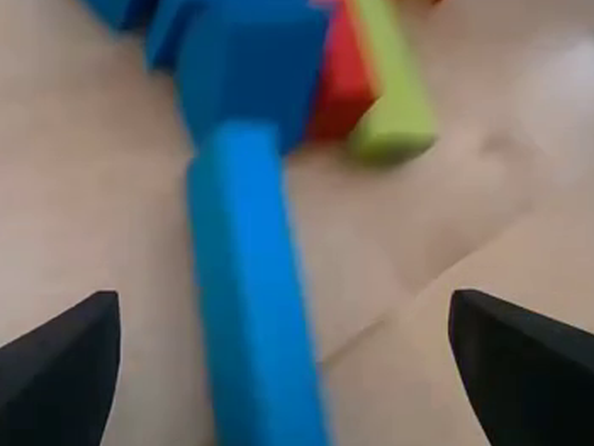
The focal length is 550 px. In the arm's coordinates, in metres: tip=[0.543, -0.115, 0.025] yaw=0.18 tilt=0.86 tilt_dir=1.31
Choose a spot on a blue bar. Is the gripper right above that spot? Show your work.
Blue bar: pixel (258, 321)
Spot straight below the gripper: (277, 320)
Offset right in the image: about -0.004 m
Offset up in the image: about 0.000 m
Image right, in the arm's axes = (cos(yaw), sin(yaw)) = (cos(0.18), sin(0.18)) = (0.984, 0.179)
Image up, in the arm's axes = (-sin(yaw), cos(yaw)) = (-0.179, 0.984)
Move = offset right * image right + offset up * image up = -0.004 * (0.984, 0.179) + 0.000 * (-0.179, 0.984) = (-0.004, -0.001) m
Goal = tip + move = (0.543, -0.115) + (-0.004, -0.001) = (0.539, -0.116) m
Length of the move = sqrt((-0.004)^2 + (-0.001)^2) = 0.004 m
Lined up (within 0.02 m)? 0.004 < 0.02, so yes
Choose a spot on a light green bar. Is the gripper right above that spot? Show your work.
Light green bar: pixel (386, 56)
Spot straight below the gripper: (277, 320)
Offset right in the image: about 0.042 m
Offset up in the image: about 0.083 m
Image right, in the arm's axes = (cos(yaw), sin(yaw)) = (cos(0.18), sin(0.18)) = (0.984, 0.179)
Image up, in the arm's axes = (-sin(yaw), cos(yaw)) = (-0.179, 0.984)
Move = offset right * image right + offset up * image up = 0.042 * (0.984, 0.179) + 0.083 * (-0.179, 0.984) = (0.026, 0.089) m
Goal = tip + move = (0.543, -0.115) + (0.026, 0.089) = (0.569, -0.026) m
Length of the move = sqrt(0.026^2 + 0.089^2) = 0.093 m
Lined up (within 0.02 m)? 0.093 >= 0.02, so no
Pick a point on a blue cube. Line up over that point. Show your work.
Blue cube: pixel (241, 33)
Spot straight below the gripper: (277, 320)
Offset right in the image: about -0.012 m
Offset up in the image: about 0.061 m
Image right, in the arm's axes = (cos(yaw), sin(yaw)) = (cos(0.18), sin(0.18)) = (0.984, 0.179)
Image up, in the arm's axes = (-sin(yaw), cos(yaw)) = (-0.179, 0.984)
Move = offset right * image right + offset up * image up = -0.012 * (0.984, 0.179) + 0.061 * (-0.179, 0.984) = (-0.023, 0.058) m
Goal = tip + move = (0.543, -0.115) + (-0.023, 0.058) = (0.520, -0.057) m
Length of the move = sqrt((-0.023)^2 + 0.058^2) = 0.062 m
Lined up before the move (within 0.02 m)? 0.062 >= 0.02, so no
